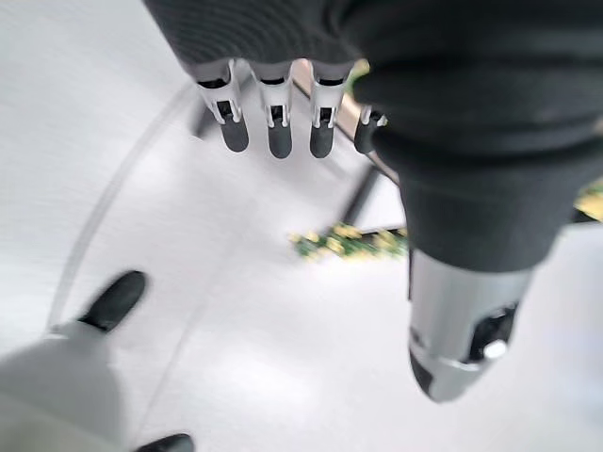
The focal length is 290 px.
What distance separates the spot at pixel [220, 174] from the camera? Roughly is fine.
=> Roughly 75 centimeters from the viewpoint.
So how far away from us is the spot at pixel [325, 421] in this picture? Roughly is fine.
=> About 87 centimeters from the camera.
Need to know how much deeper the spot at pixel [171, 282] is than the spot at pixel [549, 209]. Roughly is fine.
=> 64 centimeters behind.
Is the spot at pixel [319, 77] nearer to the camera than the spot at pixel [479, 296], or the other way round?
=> Going with the spot at pixel [479, 296].
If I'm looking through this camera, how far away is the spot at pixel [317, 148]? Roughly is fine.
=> About 20 centimeters.
